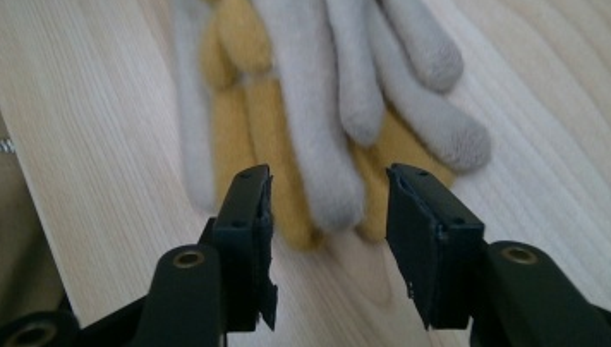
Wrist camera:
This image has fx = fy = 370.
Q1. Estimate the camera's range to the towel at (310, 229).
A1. can't see any towel

Q2. Give me the depth of the gloves at (338, 194).
A2. 127 millimeters

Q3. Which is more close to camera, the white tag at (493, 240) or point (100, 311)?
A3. no white tag in view

Q4. Would you say point (86, 91) sits under 70 millimeters away from the camera?
A4. no

Q5. Where along the depth axis is point (206, 2), counting from the camera?
A5. 149 millimeters

